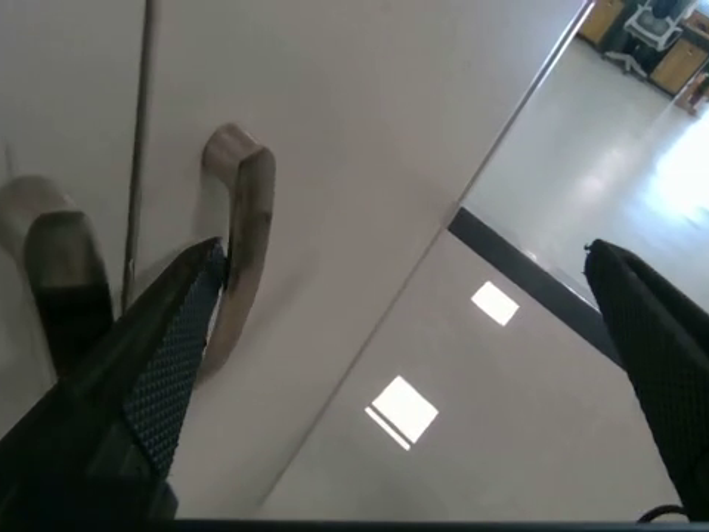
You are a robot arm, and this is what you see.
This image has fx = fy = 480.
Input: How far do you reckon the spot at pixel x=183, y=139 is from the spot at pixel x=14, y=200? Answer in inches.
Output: about 1.8in
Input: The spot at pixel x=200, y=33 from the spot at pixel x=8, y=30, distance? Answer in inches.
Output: about 1.7in
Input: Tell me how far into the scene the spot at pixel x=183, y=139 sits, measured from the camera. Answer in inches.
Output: about 5.6in
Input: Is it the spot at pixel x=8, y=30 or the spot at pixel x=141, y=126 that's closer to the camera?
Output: the spot at pixel x=8, y=30
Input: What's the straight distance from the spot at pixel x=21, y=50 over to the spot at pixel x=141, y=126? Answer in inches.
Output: about 1.3in
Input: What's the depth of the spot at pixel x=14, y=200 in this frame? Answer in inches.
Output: about 4.5in
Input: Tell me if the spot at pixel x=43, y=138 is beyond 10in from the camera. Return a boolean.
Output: false
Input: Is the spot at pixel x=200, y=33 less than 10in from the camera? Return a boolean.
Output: true
